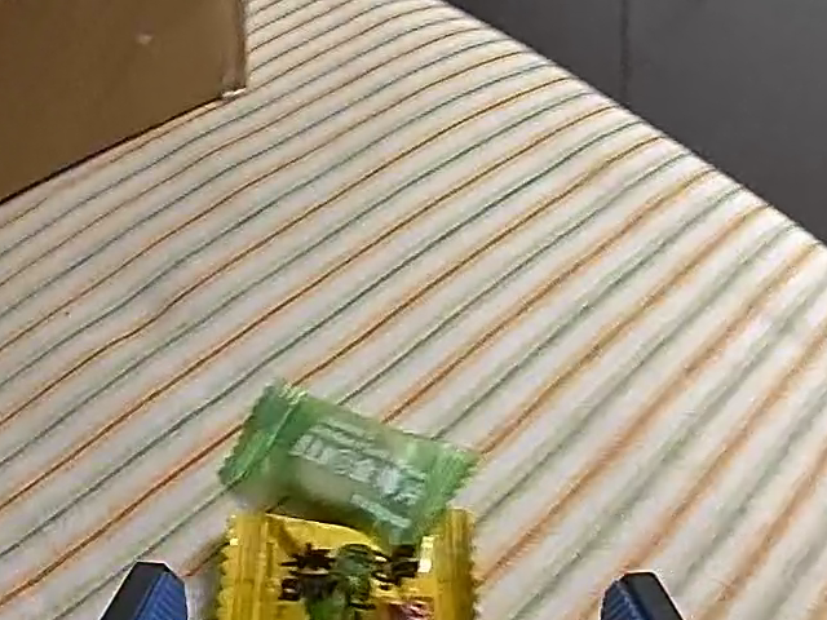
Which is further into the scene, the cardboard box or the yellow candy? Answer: The cardboard box.
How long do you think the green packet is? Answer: 0.044 m.
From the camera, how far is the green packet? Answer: 0.155 m.
